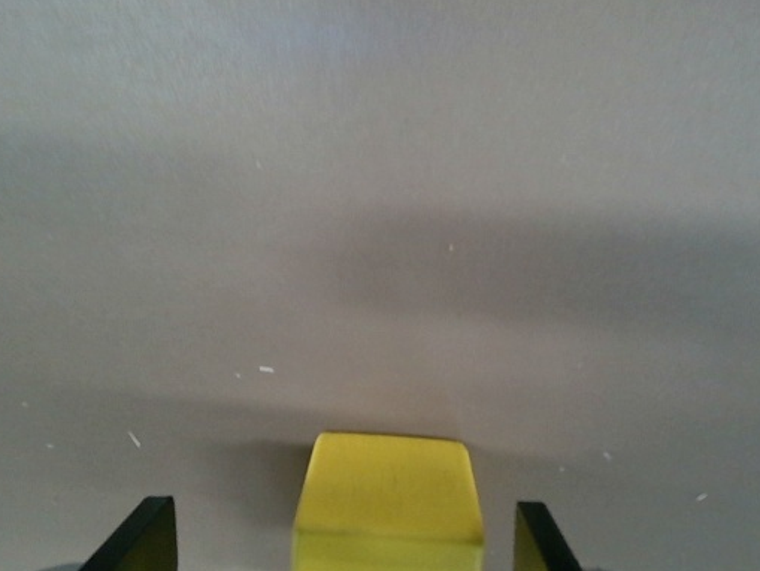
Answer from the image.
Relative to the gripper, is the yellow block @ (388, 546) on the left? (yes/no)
No

